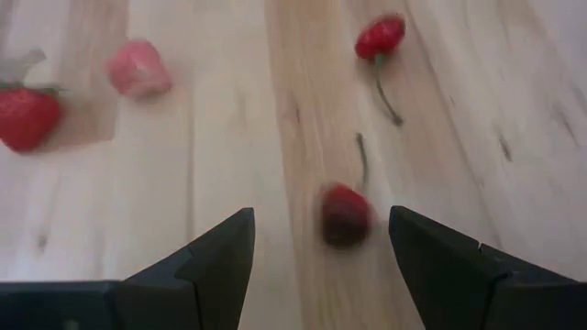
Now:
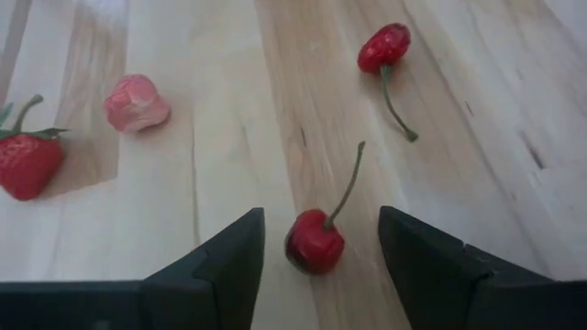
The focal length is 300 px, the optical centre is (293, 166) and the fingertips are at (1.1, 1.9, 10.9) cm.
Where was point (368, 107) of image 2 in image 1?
[360, 91]
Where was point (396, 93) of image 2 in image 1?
[387, 79]
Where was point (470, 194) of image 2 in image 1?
[446, 179]
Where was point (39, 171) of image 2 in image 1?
[38, 127]
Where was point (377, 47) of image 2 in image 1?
[374, 36]
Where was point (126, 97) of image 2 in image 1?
[129, 61]
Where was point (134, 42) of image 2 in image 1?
[136, 9]
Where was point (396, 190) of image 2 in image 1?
[379, 170]
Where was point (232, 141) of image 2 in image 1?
[230, 113]
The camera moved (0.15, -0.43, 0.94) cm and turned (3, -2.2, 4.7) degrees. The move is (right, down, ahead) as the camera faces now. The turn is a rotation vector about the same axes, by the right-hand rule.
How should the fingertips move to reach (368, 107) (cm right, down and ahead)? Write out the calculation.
Same point in image 1: (360, 91)
Lens distortion: small
With the camera's turn undone = (360, 91) rotated by (-3, 2.2, -4.7) degrees = (366, 101)
Disparity in y = 101 − 107 = -6 px, too small to triangulate
Depth ≈ 13.5 cm
Right of the camera = (x − centre x) × depth ÷ focal length = (368 − 293) × 13.5 ÷ 300 = 3.4 cm
Down from the camera = (y − centre y) × depth ÷ focal length = (107 − 166) × 13.5 ÷ 300 = -2.7 cm
From the fingertips = (right, down, depth) − fingertips = (3.4, -2.7, 13.5) − (1.1, 1.9, 10.9) = (2.3, -4.6, 2.6) cm
Between the fingers? no
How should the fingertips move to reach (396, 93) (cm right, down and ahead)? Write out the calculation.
Same point in image 1: (387, 79)
Lens distortion: small
With the camera's turn undone = (387, 79) rotated by (-3, 2.2, -4.7) degrees = (392, 87)
Disparity in y = 87 − 93 = -6 px, too small to triangulate
Depth ≈ 13.5 cm
Right of the camera = (x − centre x) × depth ÷ focal length = (396 − 293) × 13.5 ÷ 300 = 4.6 cm
Down from the camera = (y − centre y) × depth ÷ focal length = (93 − 166) × 13.5 ÷ 300 = -3.3 cm
From the fingertips = (right, down, depth) − fingertips = (4.6, -3.3, 13.5) − (1.1, 1.9, 10.9) = (3.5, -5.2, 2.6) cm
Between the fingers? no
